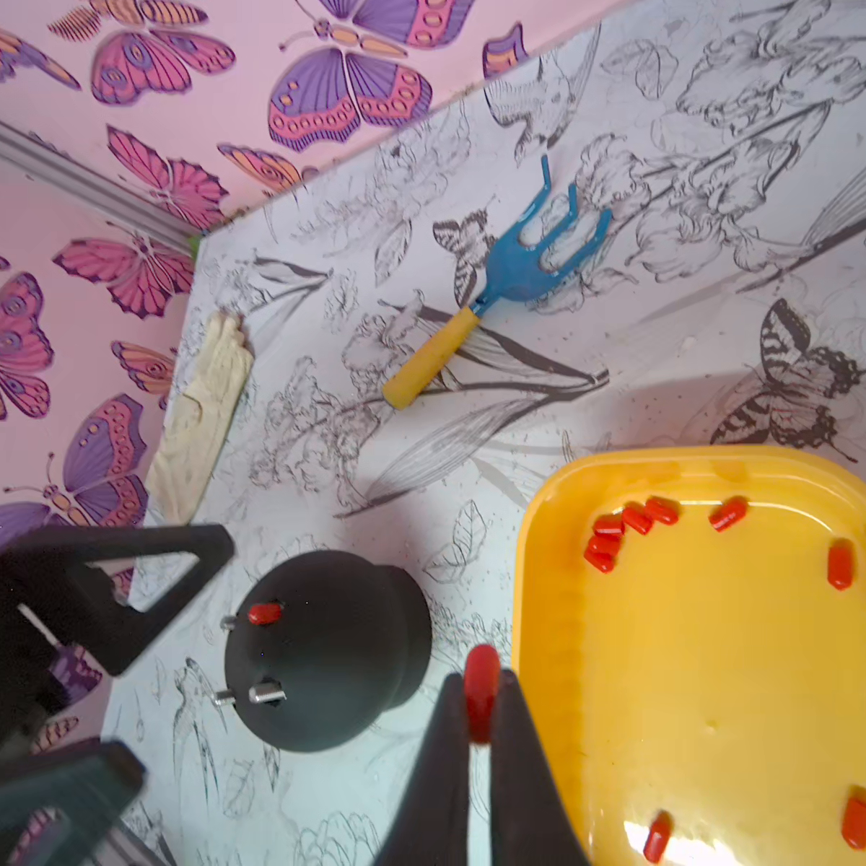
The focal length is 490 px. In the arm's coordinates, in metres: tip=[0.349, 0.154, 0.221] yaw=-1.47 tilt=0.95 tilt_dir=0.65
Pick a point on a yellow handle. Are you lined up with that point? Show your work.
Yellow handle: at (433, 359)
Spot straight below the gripper: (712, 634)
Error right in the picture ~ -0.180 m
Error up in the picture ~ 0.184 m
Picture right, in the arm's axes = (cos(yaw), sin(yaw)) = (cos(-1.47), sin(-1.47)) = (0.101, -0.995)
Picture up, in the arm's axes = (-sin(yaw), cos(yaw)) = (0.995, 0.101)
Move = error right * picture right + error up * picture up = -0.180 * (0.101, -0.995) + 0.184 * (0.995, 0.101) = (0.165, 0.198) m
New position = tip + move = (0.349, 0.154) + (0.165, 0.198) = (0.514, 0.352) m
Length of the move = sqrt(0.165**2 + 0.198**2) = 0.258 m
Lined up (within 0.02 m)? 0.258 >= 0.02, so no
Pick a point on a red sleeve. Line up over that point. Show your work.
Red sleeve: at (265, 614)
Spot straight below the gripper: (712, 634)
Error right in the picture ~ -0.220 m
Error up in the picture ~ 0.004 m
Picture right, in the arm's axes = (cos(yaw), sin(yaw)) = (cos(-1.47), sin(-1.47)) = (0.101, -0.995)
Picture up, in the arm's axes = (-sin(yaw), cos(yaw)) = (0.995, 0.101)
Move = error right * picture right + error up * picture up = -0.220 * (0.101, -0.995) + 0.004 * (0.995, 0.101) = (-0.018, 0.219) m
New position = tip + move = (0.349, 0.154) + (-0.018, 0.219) = (0.331, 0.373) m
Length of the move = sqrt((-0.018)**2 + 0.219**2) = 0.220 m
Lined up before moving (within 0.02 m)? 0.220 >= 0.02, so no
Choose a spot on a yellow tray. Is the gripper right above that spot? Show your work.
Yellow tray: at (733, 676)
Spot straight below the gripper: (712, 634)
Error right in the picture ~ 0.007 m
Error up in the picture ~ -0.019 m
Picture right, in the arm's axes = (cos(yaw), sin(yaw)) = (cos(-1.47), sin(-1.47)) = (0.101, -0.995)
Picture up, in the arm's axes = (-sin(yaw), cos(yaw)) = (0.995, 0.101)
Move = error right * picture right + error up * picture up = 0.007 * (0.101, -0.995) + (-0.019) * (0.995, 0.101) = (-0.018, -0.009) m
New position = tip + move = (0.349, 0.154) + (-0.018, -0.009) = (0.331, 0.145) m
Length of the move = sqrt((-0.018)**2 + (-0.009)**2) = 0.02012 m
Lined up (within 0.02 m)? 0.02012 >= 0.02, so no
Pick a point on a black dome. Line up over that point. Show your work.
Black dome: at (321, 653)
Spot straight below the gripper: (712, 634)
Error right in the picture ~ -0.195 m
Error up in the picture ~ -0.016 m
Picture right, in the arm's axes = (cos(yaw), sin(yaw)) = (cos(-1.47), sin(-1.47)) = (0.101, -0.995)
Picture up, in the arm's axes = (-sin(yaw), cos(yaw)) = (0.995, 0.101)
Move = error right * picture right + error up * picture up = -0.195 * (0.101, -0.995) + (-0.016) * (0.995, 0.101) = (-0.036, 0.192) m
New position = tip + move = (0.349, 0.154) + (-0.036, 0.192) = (0.313, 0.346) m
Length of the move = sqrt((-0.036)**2 + 0.192**2) = 0.195 m
Lined up before moving (within 0.02 m)? 0.195 >= 0.02, so no
